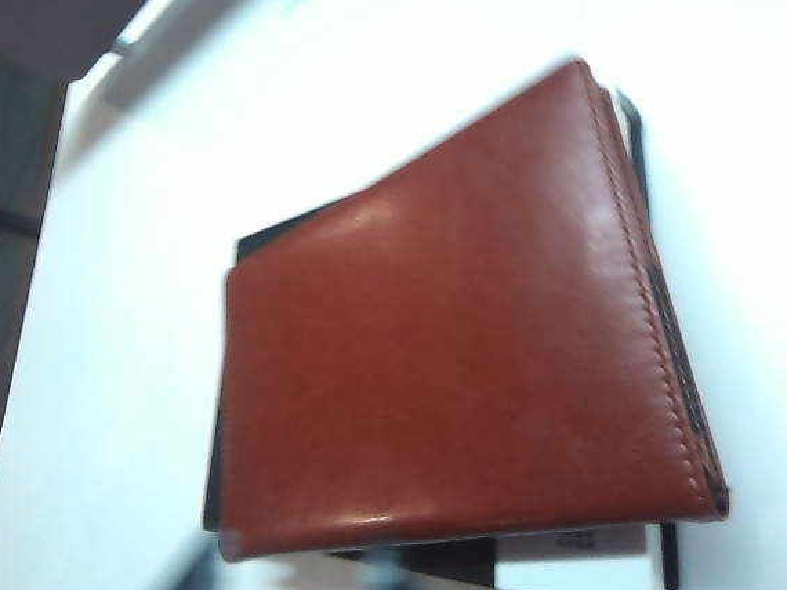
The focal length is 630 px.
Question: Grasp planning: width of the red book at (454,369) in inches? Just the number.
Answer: 5.7

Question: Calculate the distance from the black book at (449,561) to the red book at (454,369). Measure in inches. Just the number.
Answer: 2.8

